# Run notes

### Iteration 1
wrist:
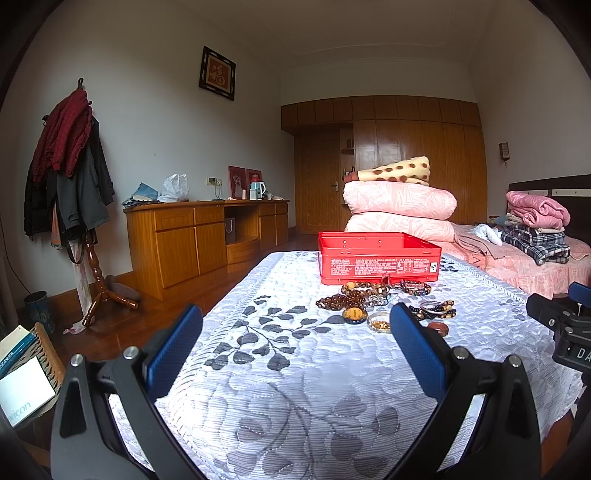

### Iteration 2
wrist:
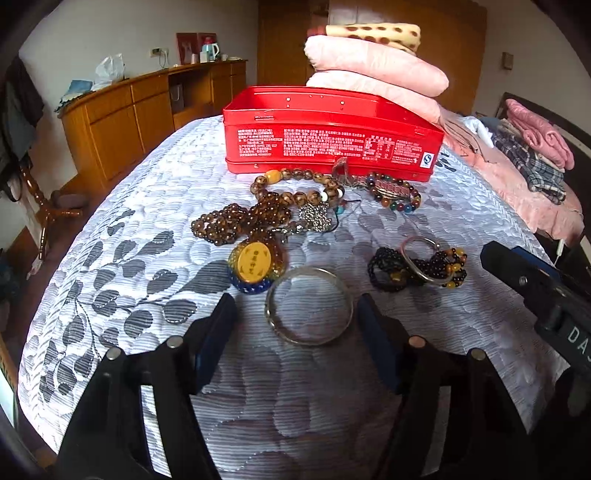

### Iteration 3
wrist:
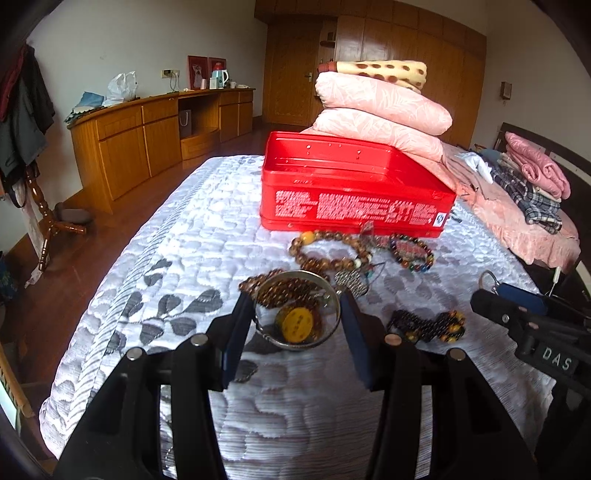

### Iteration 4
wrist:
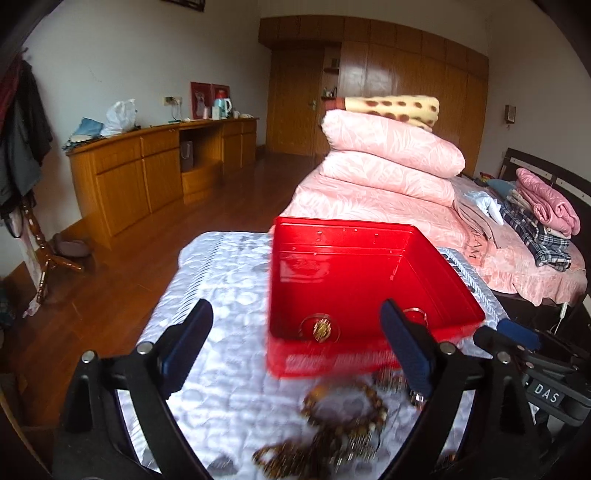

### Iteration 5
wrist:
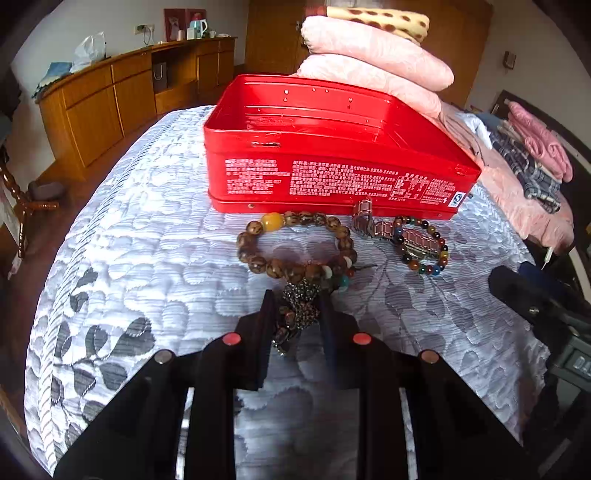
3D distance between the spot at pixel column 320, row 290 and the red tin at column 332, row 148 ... 3 in
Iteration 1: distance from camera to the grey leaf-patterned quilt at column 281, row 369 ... 7 in
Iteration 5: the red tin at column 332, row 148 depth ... 5 in
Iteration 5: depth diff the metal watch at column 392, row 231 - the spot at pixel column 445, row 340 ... 2 in
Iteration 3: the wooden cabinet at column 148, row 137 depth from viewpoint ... 48 in
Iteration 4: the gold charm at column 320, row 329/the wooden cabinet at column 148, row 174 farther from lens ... the wooden cabinet
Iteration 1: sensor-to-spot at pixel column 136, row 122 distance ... 55 in
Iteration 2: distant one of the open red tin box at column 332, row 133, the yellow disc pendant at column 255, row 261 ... the open red tin box
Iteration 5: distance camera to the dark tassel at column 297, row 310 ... 5 in
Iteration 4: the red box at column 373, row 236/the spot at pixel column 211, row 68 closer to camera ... the red box at column 373, row 236
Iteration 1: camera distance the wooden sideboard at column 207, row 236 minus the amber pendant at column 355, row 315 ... 60 in
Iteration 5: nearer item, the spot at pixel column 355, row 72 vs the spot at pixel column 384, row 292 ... the spot at pixel column 384, row 292
